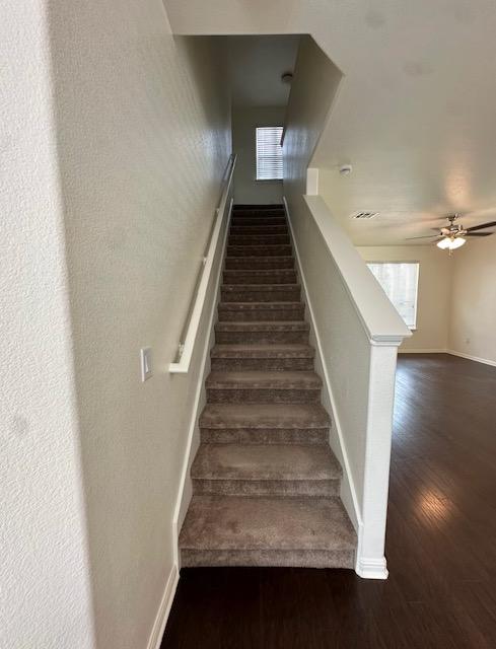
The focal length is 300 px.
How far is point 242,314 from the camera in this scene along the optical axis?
292 cm

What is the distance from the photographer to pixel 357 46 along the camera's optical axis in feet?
4.42

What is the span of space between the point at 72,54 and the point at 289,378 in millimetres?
1990

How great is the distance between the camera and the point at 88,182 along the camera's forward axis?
72 cm

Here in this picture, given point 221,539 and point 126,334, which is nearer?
point 126,334

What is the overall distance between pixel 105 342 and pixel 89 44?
73cm

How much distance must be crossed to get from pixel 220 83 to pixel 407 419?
4.19 meters

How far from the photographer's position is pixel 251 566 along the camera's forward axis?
4.80ft

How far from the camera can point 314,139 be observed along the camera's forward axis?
241 centimetres

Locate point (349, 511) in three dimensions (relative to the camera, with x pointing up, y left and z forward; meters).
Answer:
(-0.98, -0.53, 1.56)

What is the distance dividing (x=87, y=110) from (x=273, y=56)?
4.79 meters

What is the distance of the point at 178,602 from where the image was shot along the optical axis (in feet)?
4.26

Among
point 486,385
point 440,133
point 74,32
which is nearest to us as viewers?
point 74,32

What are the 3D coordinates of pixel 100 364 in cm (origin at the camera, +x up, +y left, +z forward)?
(-10, 38, 77)

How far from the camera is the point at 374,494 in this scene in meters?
1.39

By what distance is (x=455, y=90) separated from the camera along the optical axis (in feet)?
5.50

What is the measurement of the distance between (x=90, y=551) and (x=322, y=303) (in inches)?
76.4

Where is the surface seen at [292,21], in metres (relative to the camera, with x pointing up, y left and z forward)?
(1.25, -0.18, 1.23)

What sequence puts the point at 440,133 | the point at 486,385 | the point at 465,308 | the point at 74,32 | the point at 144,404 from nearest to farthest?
the point at 74,32
the point at 144,404
the point at 440,133
the point at 486,385
the point at 465,308

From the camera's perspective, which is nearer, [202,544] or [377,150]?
[202,544]

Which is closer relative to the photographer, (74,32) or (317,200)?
(74,32)

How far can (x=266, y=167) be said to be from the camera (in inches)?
233

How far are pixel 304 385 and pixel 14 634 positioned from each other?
5.84 ft
